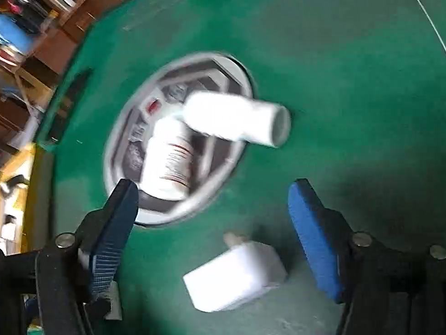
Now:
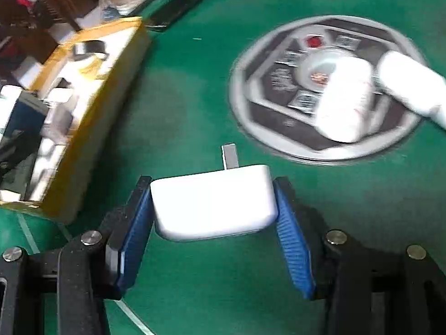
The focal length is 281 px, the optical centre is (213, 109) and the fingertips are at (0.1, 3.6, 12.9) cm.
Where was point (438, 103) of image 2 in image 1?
[242, 128]
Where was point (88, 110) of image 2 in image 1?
[23, 239]
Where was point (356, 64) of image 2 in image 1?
[166, 124]
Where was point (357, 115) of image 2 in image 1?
[168, 180]
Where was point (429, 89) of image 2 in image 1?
[231, 115]
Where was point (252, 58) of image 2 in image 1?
[114, 144]
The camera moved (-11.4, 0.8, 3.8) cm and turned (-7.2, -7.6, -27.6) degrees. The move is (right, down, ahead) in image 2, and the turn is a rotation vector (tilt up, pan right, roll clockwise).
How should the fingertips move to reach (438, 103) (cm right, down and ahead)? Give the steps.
Match in image 1: (242, 128)
Lens distortion: too large to triangulate
Depth by eye ~ 14.6 cm
Right of the camera ~ 15.3 cm
Down from the camera ~ -0.4 cm
Offset = (right, down, depth) - fingertips = (15.3, -0.4, 14.6) - (0.1, 3.6, 12.9) = (15.2, -4.0, 1.7) cm
If I closed now, would that point be between the fingertips? no
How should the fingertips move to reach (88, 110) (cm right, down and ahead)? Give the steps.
Match in image 1: (23, 239)
Lens distortion: too large to triangulate
Depth by eye ~ 25.9 cm
Right of the camera ~ -12.4 cm
Down from the camera ~ 0.1 cm
Offset = (right, down, depth) - fingertips = (-12.4, 0.1, 25.9) - (0.1, 3.6, 12.9) = (-12.5, -3.5, 13.0) cm
If I closed now, would that point be between the fingertips? no
